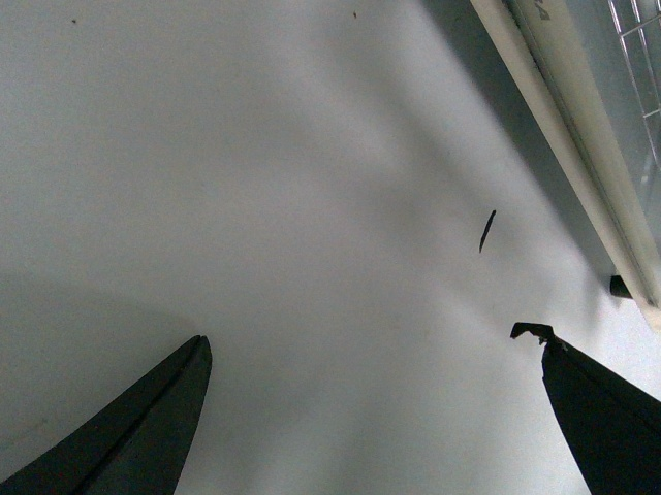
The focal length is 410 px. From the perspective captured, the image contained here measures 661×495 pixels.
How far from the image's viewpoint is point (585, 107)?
0.460 feet

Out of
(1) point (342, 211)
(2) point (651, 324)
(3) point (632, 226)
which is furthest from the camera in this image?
(2) point (651, 324)

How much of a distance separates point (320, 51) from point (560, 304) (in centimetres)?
20.5

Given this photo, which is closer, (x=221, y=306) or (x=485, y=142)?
(x=221, y=306)

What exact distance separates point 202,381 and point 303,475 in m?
0.05

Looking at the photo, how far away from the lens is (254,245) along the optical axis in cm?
10.9

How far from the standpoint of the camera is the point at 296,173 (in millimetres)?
117

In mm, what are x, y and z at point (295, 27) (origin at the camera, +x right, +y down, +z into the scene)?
(-10, -63, 114)

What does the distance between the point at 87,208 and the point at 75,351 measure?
0.03 m

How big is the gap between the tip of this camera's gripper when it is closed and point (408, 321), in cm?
5.3

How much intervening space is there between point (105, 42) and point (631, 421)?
126 mm

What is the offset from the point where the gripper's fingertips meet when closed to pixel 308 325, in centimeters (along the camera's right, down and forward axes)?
(-1.5, 0.0, 2.0)

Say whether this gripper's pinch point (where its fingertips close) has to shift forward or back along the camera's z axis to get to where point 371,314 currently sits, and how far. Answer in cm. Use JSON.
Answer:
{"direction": "forward", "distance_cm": 3.7}

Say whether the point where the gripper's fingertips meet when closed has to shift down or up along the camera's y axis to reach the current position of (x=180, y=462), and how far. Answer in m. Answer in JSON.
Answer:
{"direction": "down", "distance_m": 0.023}

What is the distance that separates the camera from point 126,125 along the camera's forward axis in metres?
0.09

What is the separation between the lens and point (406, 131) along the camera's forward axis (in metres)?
0.14

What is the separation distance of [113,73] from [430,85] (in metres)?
0.11

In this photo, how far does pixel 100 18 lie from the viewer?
0.09 m

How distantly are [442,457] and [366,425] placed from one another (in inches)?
2.12

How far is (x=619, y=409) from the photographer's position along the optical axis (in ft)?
0.25

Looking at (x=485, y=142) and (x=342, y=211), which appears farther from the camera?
(x=485, y=142)

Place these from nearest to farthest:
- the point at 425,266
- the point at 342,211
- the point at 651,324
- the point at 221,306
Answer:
the point at 221,306 → the point at 342,211 → the point at 425,266 → the point at 651,324

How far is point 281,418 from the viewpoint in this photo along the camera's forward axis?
11.6cm

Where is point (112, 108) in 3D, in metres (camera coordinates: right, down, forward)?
(-0.046, -0.031, 0.087)

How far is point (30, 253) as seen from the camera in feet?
0.26

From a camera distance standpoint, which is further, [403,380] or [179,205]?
[403,380]

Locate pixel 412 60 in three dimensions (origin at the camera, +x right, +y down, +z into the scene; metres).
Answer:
(0.029, -0.068, 0.144)
